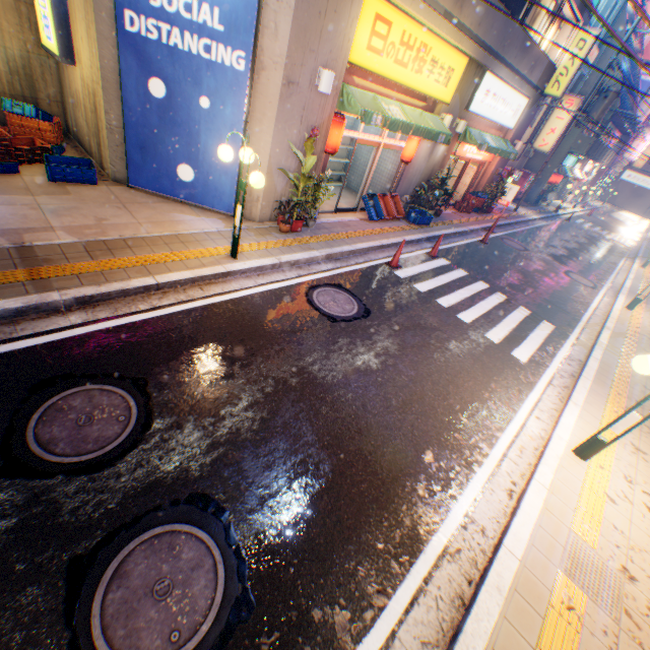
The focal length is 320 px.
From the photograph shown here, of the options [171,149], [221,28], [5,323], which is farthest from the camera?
[171,149]

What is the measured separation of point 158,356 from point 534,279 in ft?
44.1

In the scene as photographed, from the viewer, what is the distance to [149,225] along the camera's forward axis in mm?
7180

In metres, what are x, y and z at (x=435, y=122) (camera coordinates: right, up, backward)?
(3.80, 6.99, -11.22)

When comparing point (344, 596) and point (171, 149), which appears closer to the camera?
point (344, 596)

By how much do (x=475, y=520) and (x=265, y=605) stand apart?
279cm

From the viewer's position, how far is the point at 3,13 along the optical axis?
25.7 feet

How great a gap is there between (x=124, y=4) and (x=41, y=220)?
4394 millimetres

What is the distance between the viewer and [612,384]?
7.59m

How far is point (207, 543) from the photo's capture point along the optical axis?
323cm

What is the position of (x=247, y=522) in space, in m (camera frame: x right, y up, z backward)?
(-0.83, -2.11, -3.48)

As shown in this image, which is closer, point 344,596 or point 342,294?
point 344,596

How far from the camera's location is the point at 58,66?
8.93 metres

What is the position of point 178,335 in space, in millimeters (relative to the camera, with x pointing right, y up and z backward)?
(-2362, -172, -5230)

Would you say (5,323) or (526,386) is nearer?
(5,323)

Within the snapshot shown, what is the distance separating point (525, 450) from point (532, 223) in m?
21.3

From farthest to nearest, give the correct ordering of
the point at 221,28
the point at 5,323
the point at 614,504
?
1. the point at 221,28
2. the point at 614,504
3. the point at 5,323

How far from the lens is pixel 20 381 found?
155 inches

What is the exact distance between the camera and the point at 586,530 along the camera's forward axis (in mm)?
4344

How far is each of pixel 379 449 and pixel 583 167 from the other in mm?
39851

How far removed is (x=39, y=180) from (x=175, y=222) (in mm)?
3086

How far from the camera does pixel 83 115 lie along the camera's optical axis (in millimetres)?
8523

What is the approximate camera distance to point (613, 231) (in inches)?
1225
